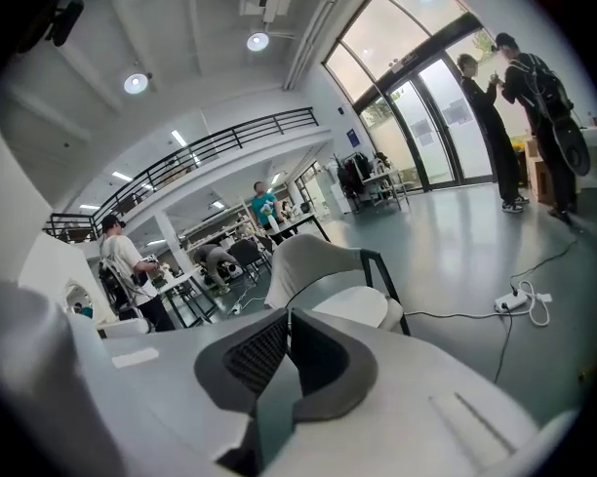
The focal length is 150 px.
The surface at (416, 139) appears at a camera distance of 2196 millimetres.
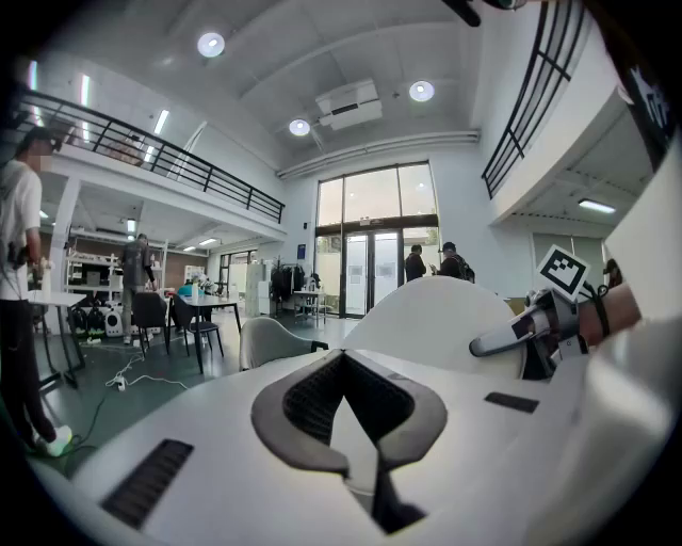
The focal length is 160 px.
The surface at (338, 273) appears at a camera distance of 4383 millimetres.
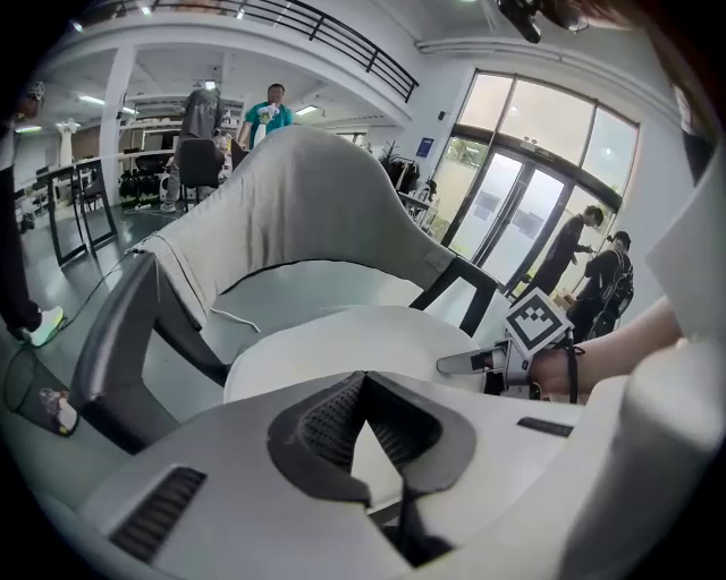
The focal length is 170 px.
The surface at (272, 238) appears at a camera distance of 265 millimetres.
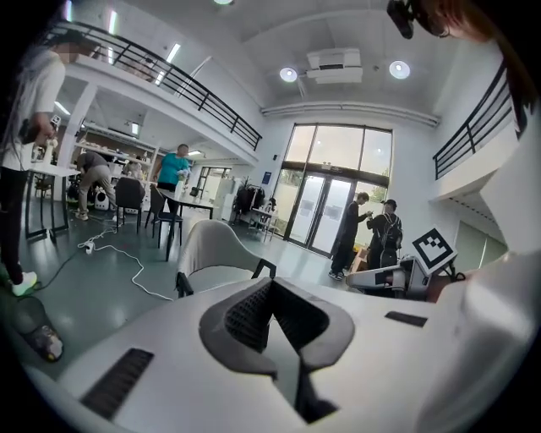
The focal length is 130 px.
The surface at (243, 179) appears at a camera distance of 4534 millimetres.
